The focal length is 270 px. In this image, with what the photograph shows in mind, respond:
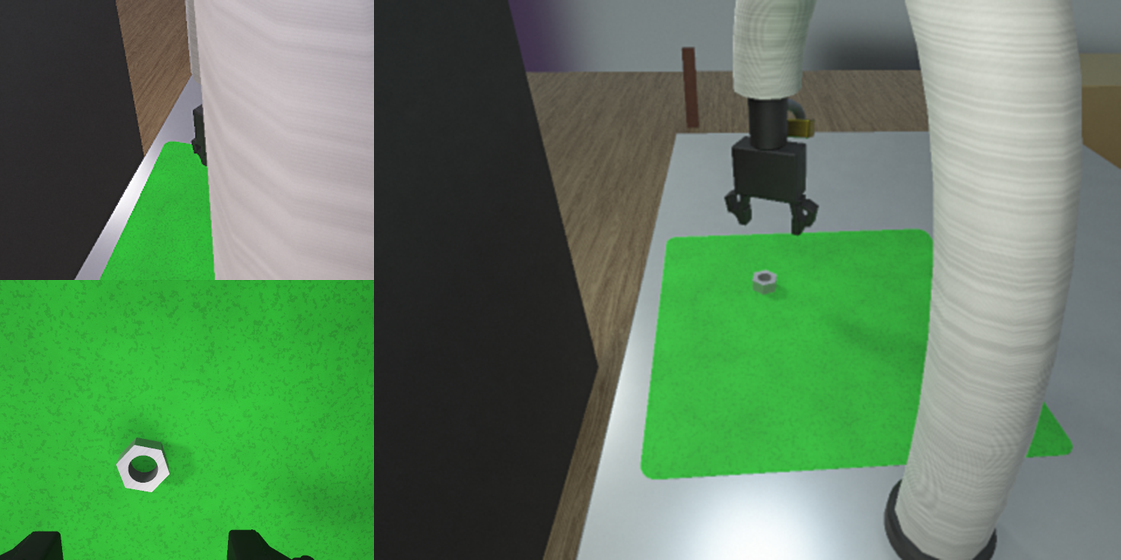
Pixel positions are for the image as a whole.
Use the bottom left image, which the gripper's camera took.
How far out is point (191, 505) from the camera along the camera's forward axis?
218mm

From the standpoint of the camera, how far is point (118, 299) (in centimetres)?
17.6

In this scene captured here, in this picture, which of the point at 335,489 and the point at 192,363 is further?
the point at 335,489

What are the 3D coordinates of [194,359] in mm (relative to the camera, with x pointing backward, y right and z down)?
(-190, 5, -42)

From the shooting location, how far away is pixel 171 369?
19.0 cm

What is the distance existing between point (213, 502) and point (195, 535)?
0.106 feet

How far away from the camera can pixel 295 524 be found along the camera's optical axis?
232mm

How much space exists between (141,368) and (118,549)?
146 mm

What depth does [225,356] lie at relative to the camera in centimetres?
19.2

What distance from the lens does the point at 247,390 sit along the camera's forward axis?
199mm

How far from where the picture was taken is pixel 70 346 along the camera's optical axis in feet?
0.592

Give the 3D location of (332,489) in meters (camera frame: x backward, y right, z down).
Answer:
(-0.227, 0.120, 0.058)

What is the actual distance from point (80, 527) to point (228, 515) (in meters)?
0.117

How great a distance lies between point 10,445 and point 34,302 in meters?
0.098

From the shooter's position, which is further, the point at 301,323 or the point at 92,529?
the point at 92,529

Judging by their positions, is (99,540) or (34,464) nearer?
(34,464)

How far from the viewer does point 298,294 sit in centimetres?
18.6

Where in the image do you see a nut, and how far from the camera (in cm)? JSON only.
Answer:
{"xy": [137, 476], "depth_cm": 19.7}
